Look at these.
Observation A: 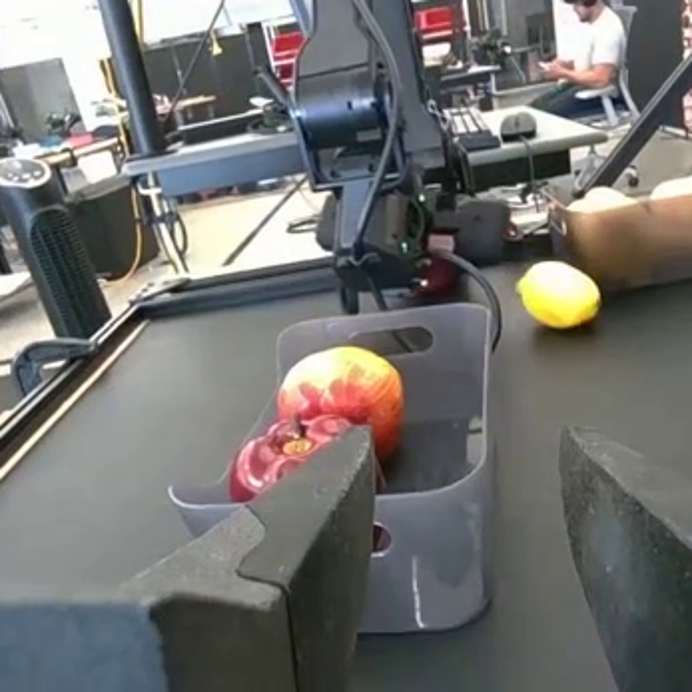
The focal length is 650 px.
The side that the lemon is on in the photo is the right.
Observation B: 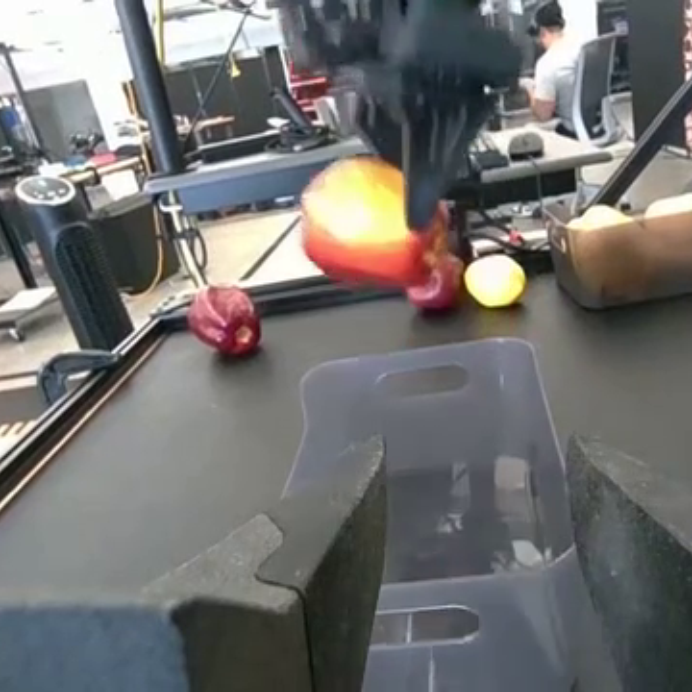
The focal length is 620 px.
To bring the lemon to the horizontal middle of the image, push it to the left.
